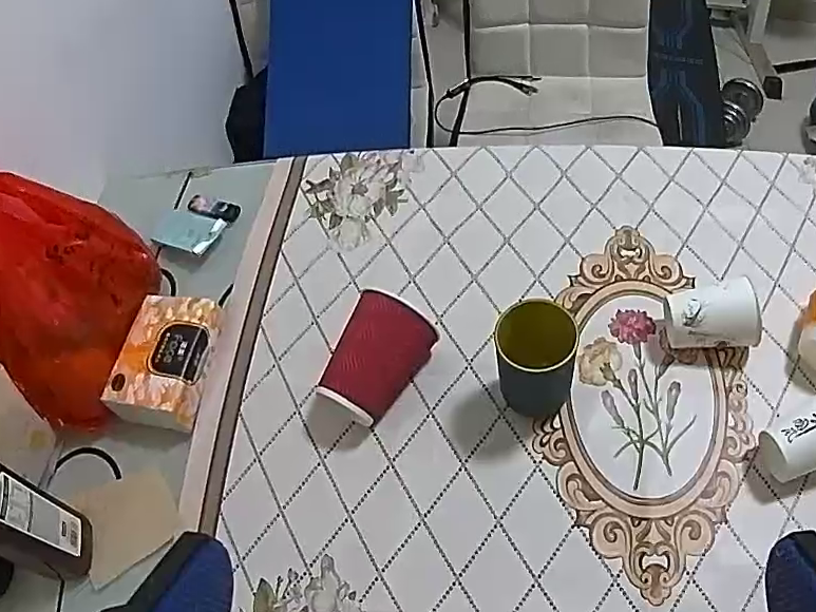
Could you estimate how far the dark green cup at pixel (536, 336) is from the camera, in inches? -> 22.4
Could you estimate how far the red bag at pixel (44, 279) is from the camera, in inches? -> 21.8
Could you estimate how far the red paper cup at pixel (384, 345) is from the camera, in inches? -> 23.0
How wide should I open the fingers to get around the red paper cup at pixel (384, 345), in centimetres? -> 7.8
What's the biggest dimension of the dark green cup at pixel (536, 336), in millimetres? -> 111
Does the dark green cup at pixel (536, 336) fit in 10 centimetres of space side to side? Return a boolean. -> True
